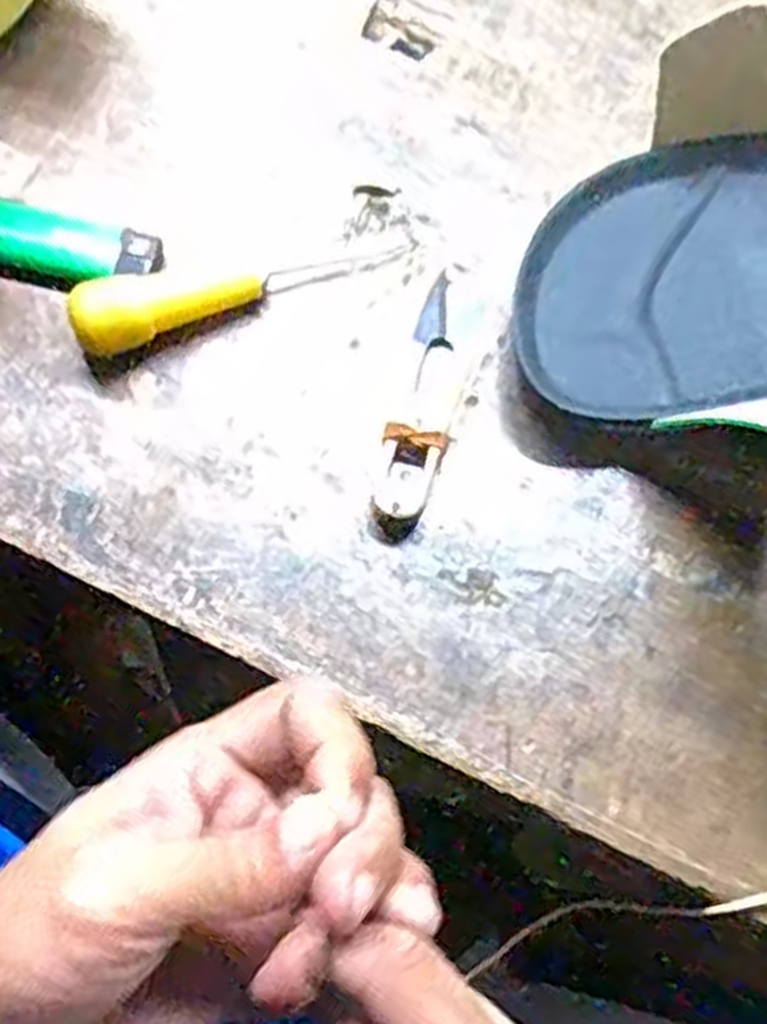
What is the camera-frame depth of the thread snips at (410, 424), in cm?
36.2
